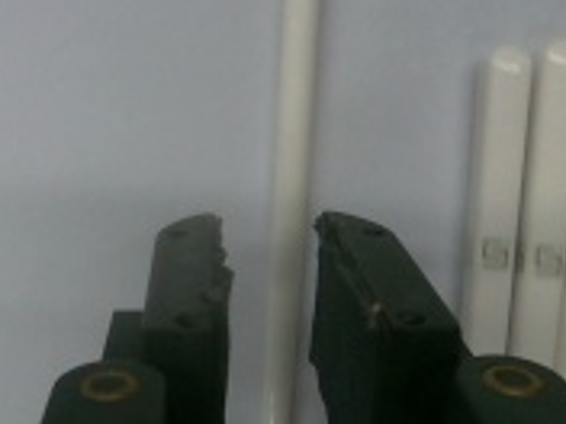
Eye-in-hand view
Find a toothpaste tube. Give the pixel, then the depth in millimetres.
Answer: No toothpaste tube in this image.
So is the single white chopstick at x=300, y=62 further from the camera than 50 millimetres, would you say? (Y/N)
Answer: Y.
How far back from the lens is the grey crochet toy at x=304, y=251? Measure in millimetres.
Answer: No grey crochet toy in view.
